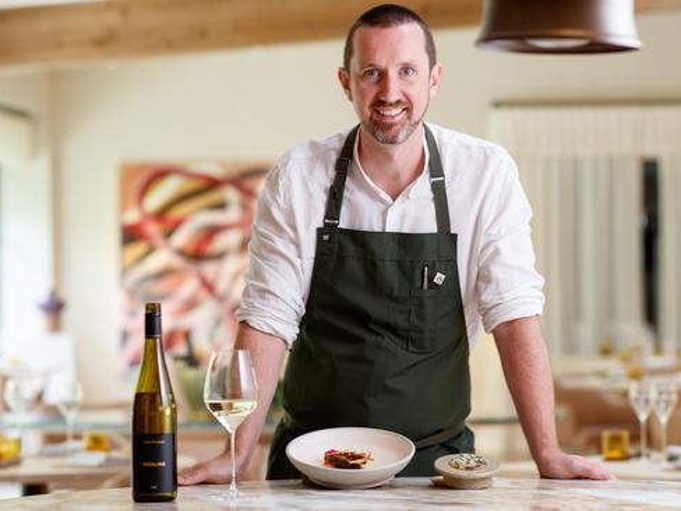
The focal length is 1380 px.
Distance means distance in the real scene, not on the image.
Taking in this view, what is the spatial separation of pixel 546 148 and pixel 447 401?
8320mm

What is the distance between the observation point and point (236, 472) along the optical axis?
2.39 m

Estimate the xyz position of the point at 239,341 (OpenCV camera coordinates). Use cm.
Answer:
(-19, 16, 258)

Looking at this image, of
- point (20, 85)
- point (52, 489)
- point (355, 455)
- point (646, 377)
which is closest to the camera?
point (355, 455)

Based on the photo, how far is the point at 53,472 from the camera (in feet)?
15.0

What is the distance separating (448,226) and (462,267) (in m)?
0.08

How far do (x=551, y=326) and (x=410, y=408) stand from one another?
8.42 meters

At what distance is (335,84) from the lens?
36.3 feet

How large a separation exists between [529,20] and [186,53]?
20.2 ft

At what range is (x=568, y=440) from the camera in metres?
7.95

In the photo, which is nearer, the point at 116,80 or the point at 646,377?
the point at 646,377

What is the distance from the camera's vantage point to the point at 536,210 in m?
10.8

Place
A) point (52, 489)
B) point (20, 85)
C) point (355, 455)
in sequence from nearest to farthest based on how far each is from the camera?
point (355, 455), point (52, 489), point (20, 85)

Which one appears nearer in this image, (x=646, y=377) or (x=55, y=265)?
(x=646, y=377)

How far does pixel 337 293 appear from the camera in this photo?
265 cm

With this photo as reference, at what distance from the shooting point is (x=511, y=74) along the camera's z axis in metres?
11.0

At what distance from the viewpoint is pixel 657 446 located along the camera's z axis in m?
6.82

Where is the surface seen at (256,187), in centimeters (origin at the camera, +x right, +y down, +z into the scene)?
(-69, -55, 1121)

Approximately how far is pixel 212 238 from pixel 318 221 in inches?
339

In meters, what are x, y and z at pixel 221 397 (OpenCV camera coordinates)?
(-0.19, 0.22, 2.15)

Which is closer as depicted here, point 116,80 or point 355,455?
point 355,455

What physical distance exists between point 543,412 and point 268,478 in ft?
1.84

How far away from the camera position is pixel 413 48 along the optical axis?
247 cm
